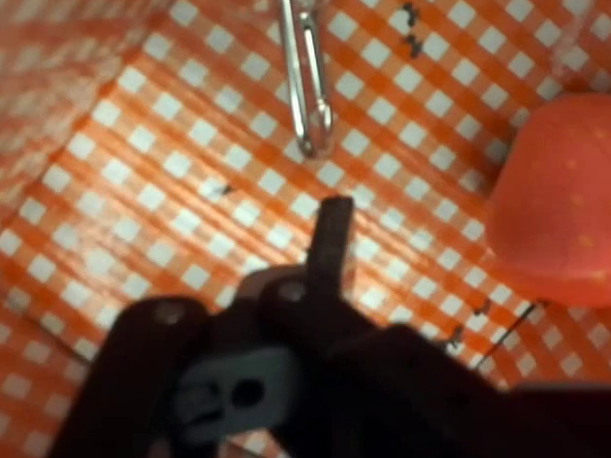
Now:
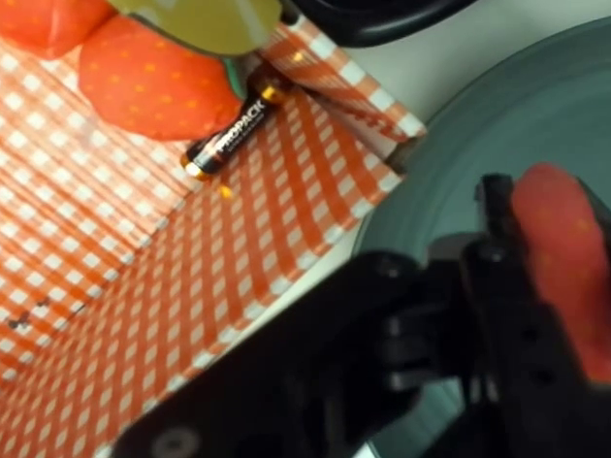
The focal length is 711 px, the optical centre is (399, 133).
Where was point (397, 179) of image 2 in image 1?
out of view
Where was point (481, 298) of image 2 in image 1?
on the gripper
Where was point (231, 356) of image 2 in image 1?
on the gripper
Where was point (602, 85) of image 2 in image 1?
out of view
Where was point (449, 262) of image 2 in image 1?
on the gripper
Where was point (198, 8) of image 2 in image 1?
out of view
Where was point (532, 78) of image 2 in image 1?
out of view
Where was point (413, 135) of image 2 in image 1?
out of view
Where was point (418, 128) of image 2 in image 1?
out of view
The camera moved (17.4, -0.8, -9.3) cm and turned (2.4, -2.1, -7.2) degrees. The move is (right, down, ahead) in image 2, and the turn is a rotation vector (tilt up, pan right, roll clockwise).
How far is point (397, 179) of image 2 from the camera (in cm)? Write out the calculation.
Match in image 1: out of view, so can't triangulate
Estimated depth ≈ 19.5 cm
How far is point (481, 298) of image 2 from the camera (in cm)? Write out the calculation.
Match in image 1: it moves with the camera, so can't triangulate
Estimated depth ≈ 10.7 cm
